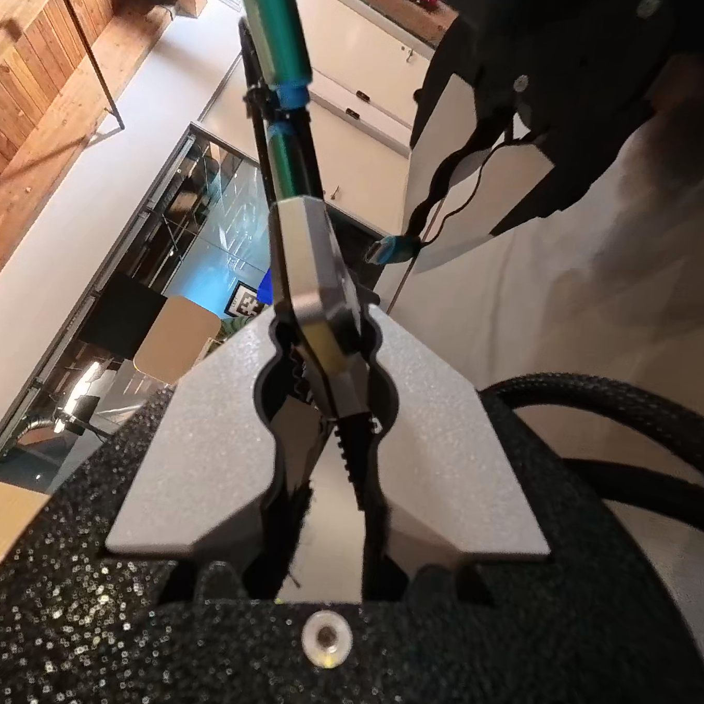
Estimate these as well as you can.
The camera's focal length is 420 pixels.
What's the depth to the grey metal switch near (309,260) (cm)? 10.6 centimeters
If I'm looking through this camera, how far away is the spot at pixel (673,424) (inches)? 3.0 inches
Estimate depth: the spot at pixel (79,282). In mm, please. 3531 millimeters
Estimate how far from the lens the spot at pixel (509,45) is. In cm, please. 17.4 centimeters
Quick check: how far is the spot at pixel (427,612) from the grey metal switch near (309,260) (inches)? 3.1 inches
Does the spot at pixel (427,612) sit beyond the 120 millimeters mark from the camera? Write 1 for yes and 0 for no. 0
